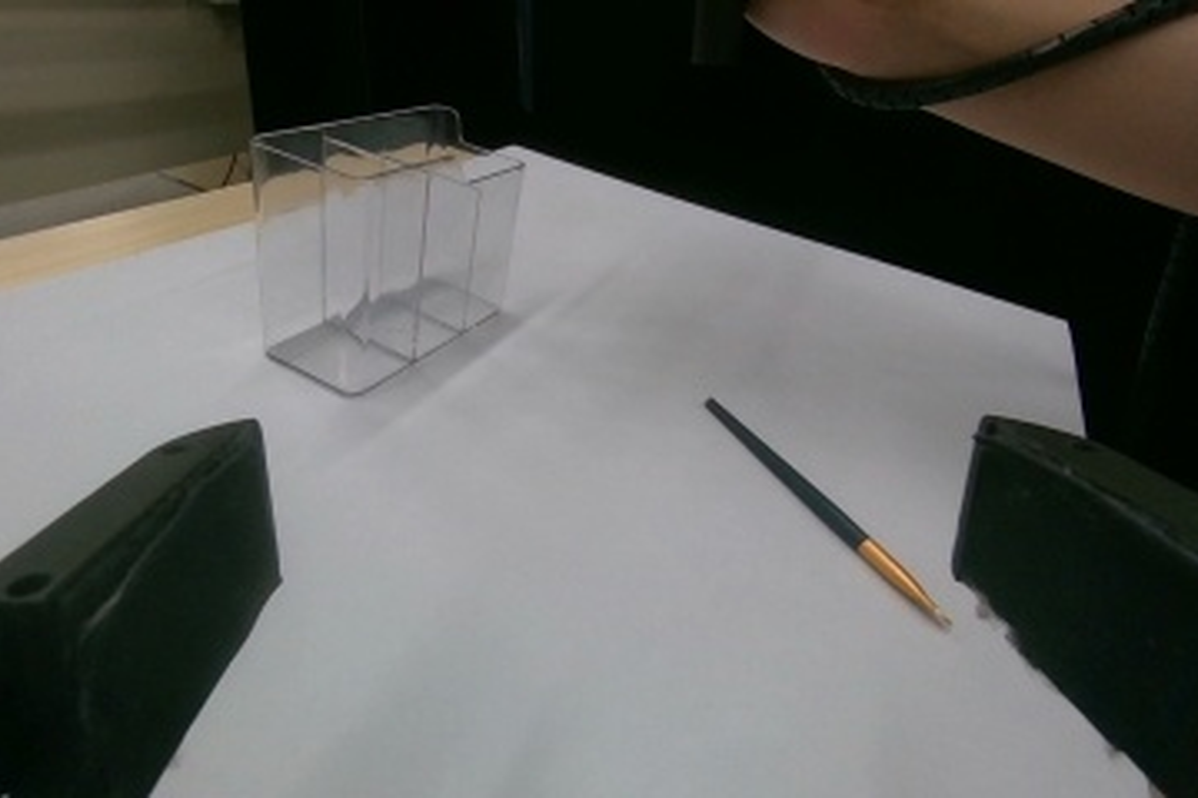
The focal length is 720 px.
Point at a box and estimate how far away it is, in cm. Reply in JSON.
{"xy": [387, 241], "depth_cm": 29.8}
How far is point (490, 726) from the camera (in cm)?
20.6
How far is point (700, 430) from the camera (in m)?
0.348
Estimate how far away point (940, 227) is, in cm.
83.2
